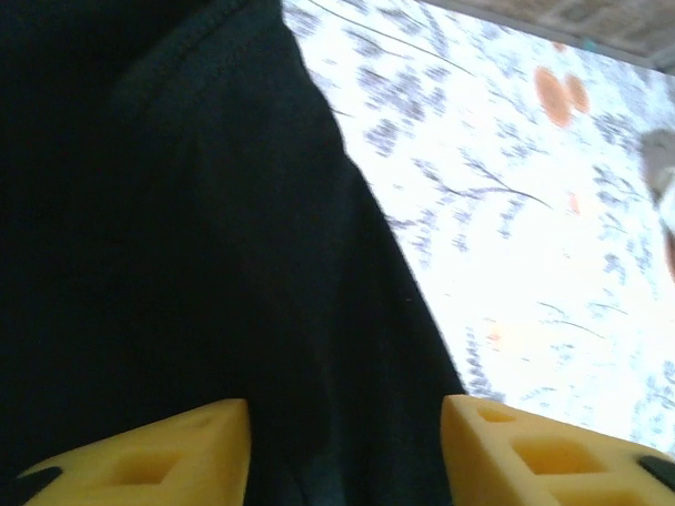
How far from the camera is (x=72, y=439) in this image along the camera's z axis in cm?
7.8

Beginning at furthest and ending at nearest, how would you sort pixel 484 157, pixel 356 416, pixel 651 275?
pixel 651 275 → pixel 484 157 → pixel 356 416

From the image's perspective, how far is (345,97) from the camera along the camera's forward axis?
0.486 feet

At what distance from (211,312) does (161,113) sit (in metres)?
0.05

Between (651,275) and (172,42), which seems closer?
(172,42)

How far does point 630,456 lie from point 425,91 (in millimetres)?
150

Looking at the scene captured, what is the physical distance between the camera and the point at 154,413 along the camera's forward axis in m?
0.09

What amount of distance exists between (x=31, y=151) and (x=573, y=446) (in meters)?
0.11

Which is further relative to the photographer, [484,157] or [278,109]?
[484,157]

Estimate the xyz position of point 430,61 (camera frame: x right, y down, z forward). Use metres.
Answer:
(0.039, -0.081, 0.184)

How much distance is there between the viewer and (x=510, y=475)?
60mm

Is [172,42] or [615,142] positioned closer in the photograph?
[172,42]

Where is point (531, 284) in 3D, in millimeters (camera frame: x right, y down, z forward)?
(88, 14, 195)

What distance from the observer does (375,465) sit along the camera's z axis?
0.11 metres

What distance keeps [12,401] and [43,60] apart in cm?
6.8

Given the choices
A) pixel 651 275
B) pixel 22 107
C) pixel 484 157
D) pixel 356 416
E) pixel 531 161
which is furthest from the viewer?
pixel 651 275

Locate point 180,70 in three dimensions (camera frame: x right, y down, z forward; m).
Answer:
(-0.038, -0.044, 0.104)

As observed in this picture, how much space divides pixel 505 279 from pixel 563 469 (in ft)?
0.40

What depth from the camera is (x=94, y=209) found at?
91 millimetres

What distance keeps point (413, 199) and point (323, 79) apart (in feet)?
0.17

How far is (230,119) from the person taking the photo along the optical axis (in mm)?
112

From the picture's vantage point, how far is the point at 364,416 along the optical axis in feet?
0.36

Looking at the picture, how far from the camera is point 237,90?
0.12 metres
